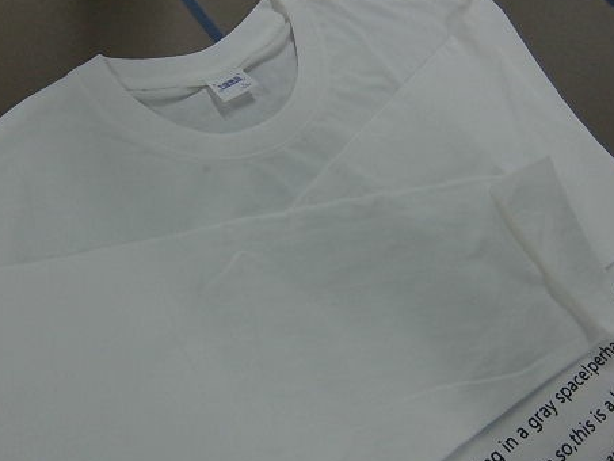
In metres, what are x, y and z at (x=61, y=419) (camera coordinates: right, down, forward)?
(-0.125, 0.097, 0.319)

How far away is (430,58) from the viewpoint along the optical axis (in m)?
0.520

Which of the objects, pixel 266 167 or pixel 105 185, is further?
pixel 266 167

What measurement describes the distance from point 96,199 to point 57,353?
9.7 centimetres

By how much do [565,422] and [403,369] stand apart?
0.109 metres

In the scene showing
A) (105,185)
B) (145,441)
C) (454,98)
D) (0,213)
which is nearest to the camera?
(145,441)

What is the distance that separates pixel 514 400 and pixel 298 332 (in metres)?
0.141

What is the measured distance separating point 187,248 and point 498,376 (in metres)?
0.208

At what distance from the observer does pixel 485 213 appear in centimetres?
45.8

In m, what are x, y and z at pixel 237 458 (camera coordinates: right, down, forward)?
(-0.037, 0.121, 0.334)

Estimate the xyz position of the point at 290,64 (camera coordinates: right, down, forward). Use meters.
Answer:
(-0.012, -0.127, 0.479)

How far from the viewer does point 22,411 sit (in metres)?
0.316

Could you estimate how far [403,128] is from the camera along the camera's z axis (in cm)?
47.6

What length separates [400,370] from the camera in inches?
15.04

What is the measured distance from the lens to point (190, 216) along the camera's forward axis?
39.3cm

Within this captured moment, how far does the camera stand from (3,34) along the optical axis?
0.419 metres

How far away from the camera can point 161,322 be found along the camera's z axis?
1.171 feet

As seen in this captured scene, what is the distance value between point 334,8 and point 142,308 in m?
0.302

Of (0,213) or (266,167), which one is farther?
(266,167)

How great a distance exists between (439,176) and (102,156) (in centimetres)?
23.6

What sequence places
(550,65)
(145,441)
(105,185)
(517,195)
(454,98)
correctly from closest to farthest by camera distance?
(145,441)
(105,185)
(517,195)
(454,98)
(550,65)

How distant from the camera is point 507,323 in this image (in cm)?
41.8

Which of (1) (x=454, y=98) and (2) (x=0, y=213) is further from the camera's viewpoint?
(1) (x=454, y=98)
